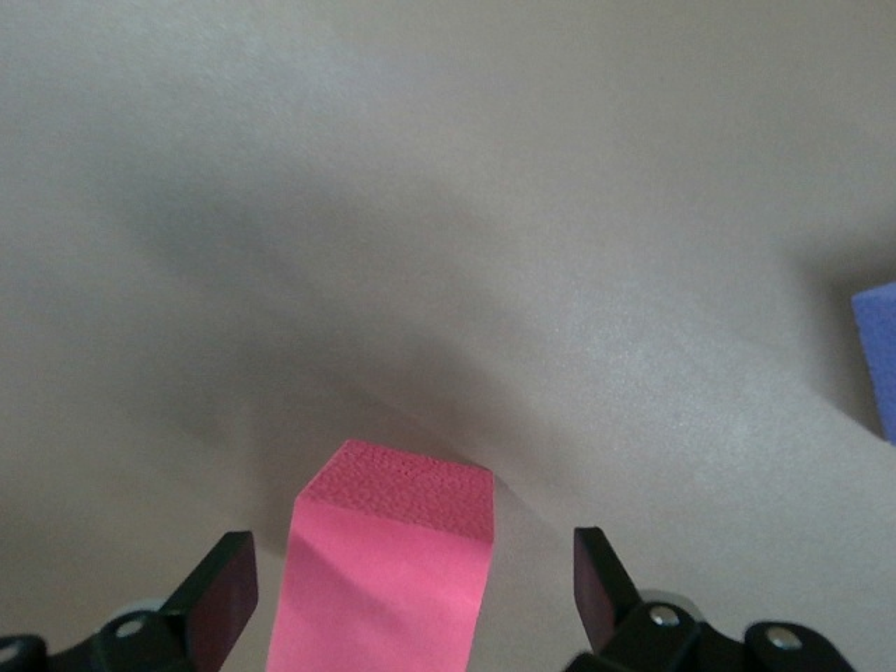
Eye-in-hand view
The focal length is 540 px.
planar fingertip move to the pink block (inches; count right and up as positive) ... (-0.2, 0.2)
